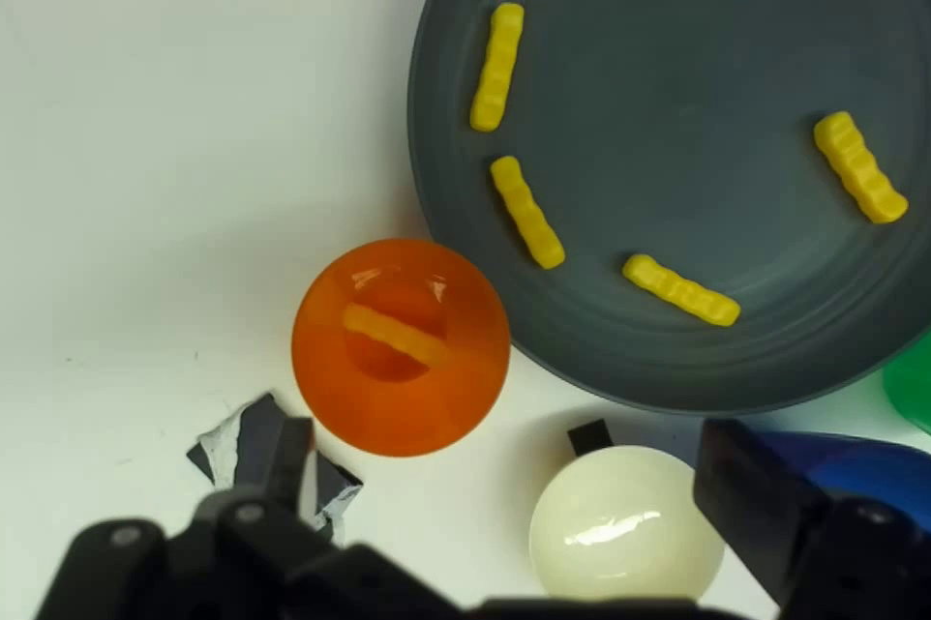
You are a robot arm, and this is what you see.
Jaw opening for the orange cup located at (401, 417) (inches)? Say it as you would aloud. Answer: Three inches.
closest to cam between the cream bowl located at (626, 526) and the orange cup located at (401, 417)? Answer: The orange cup.
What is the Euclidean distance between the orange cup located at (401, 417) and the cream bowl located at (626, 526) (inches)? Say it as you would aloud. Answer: Five inches.
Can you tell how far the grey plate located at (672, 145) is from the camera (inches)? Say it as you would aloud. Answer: Twelve inches.
